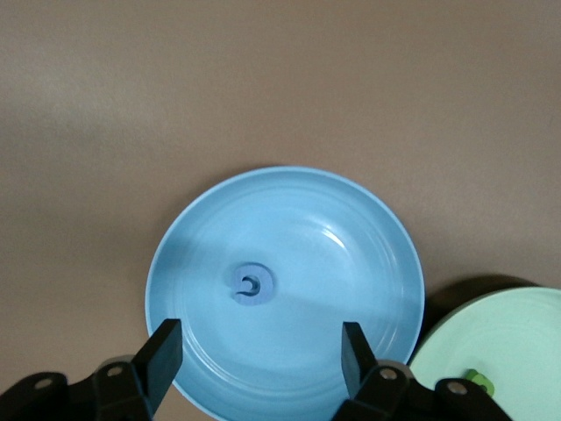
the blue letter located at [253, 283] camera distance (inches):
9.9
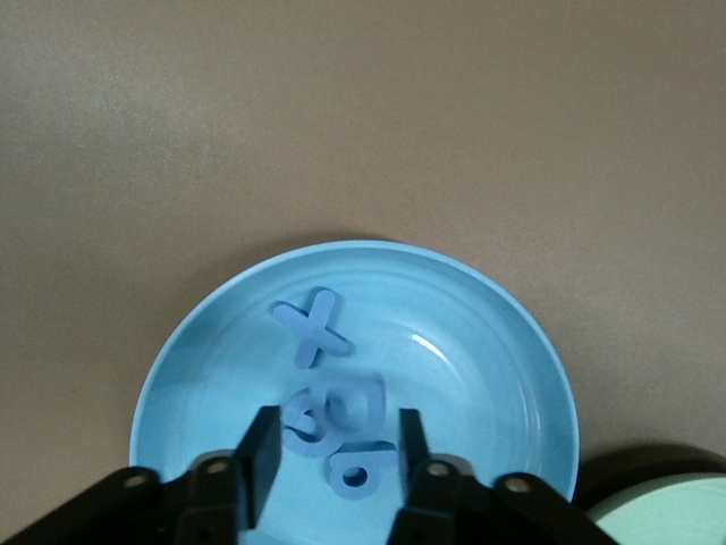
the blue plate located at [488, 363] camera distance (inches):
8.2
